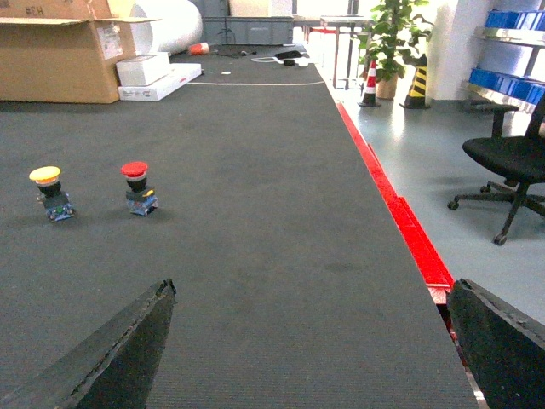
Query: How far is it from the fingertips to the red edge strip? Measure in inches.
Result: Around 14.9in
